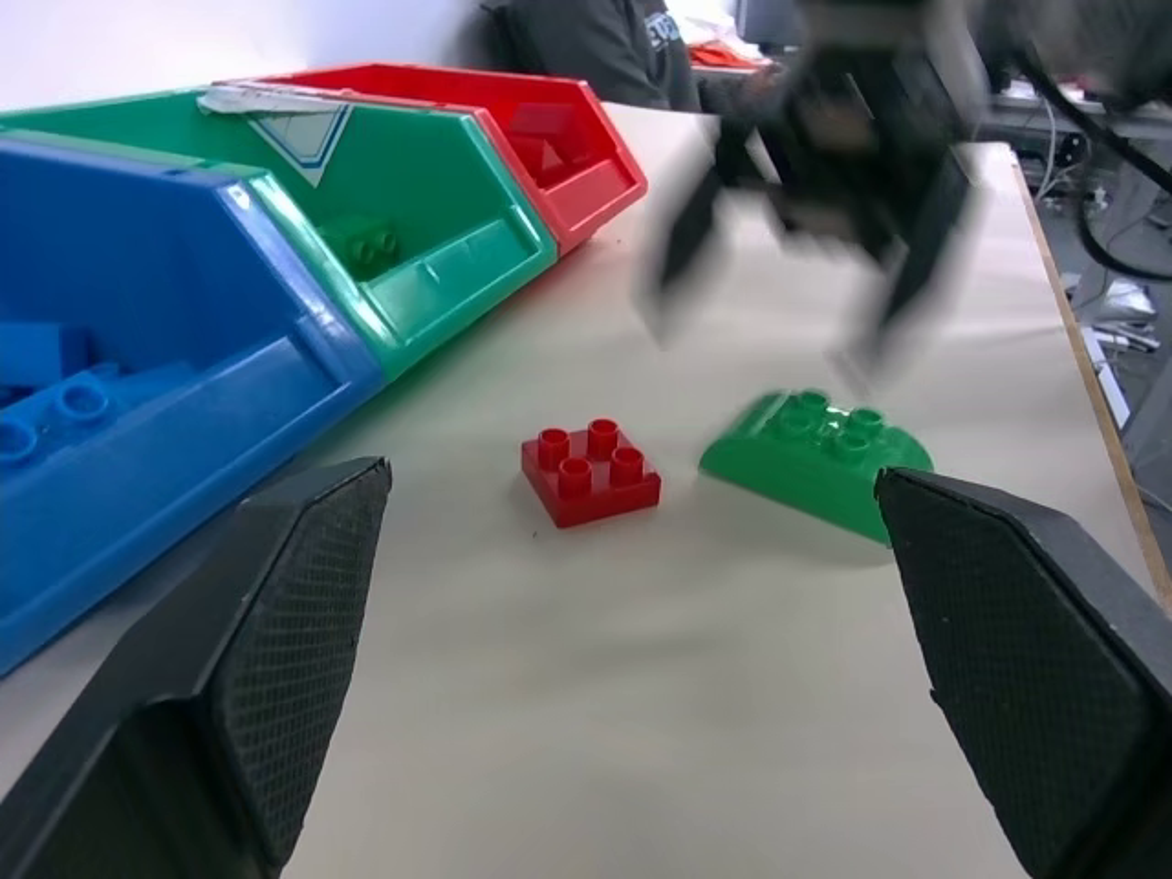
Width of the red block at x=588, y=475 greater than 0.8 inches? Yes
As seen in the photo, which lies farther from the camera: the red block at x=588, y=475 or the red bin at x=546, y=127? red bin
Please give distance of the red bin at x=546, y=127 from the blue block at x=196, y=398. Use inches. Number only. 9.5
